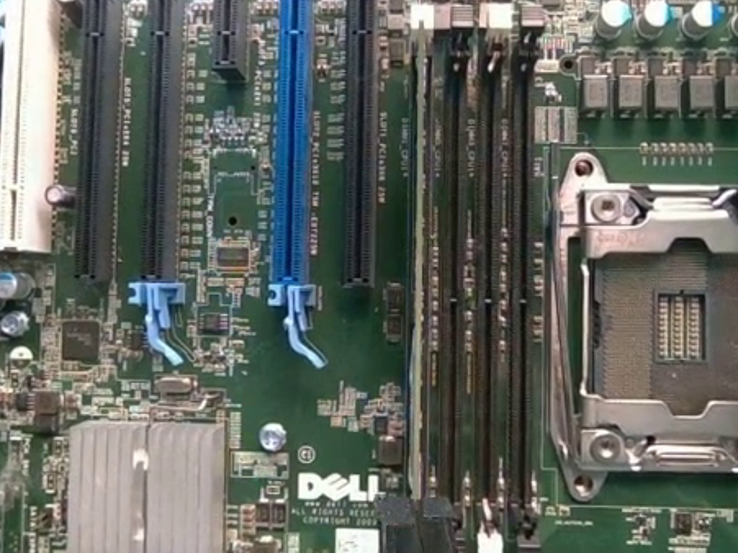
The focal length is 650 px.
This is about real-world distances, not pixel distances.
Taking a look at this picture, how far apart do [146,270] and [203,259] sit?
0.017m

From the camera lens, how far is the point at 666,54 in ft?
0.637

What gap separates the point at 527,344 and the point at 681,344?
4.6cm

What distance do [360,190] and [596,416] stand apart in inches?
3.80

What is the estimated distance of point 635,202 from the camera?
19.1 centimetres

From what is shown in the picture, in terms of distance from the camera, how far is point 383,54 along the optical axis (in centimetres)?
20.1

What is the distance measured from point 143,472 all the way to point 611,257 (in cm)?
15.3

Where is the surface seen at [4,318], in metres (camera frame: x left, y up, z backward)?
(0.115, -0.013, -0.204)

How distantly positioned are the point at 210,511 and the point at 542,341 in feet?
0.366

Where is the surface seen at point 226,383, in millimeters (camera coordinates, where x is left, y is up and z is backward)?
(44, -33, -200)

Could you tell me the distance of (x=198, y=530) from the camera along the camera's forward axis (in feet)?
0.633

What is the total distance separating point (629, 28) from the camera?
7.70 inches

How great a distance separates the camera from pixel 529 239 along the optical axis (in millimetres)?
193

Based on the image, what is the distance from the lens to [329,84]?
20.2 centimetres

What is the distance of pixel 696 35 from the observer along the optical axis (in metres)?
0.191

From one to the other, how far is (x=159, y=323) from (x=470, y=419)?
0.315ft

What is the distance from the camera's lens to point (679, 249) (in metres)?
0.189

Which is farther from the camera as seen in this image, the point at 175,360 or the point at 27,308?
the point at 27,308

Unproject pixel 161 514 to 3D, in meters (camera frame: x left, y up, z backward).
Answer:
(0.062, -0.071, -0.193)
